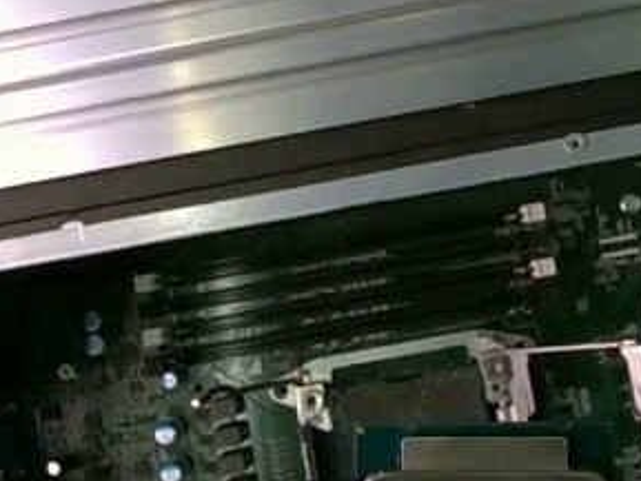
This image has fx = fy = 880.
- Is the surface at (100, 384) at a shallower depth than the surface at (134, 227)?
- No.
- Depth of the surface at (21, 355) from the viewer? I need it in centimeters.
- Approximately 36.5 centimeters.
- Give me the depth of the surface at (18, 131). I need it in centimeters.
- Approximately 40.4 centimeters.
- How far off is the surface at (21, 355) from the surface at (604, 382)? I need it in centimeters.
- Approximately 22.7 centimeters.
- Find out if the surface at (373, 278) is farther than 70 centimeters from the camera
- No.
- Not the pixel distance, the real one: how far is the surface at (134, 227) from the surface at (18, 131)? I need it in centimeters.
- Approximately 22.4 centimeters.
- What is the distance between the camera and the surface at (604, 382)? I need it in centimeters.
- Approximately 33.3 centimeters.
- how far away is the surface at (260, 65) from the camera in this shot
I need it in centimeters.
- Approximately 38.7 centimeters.
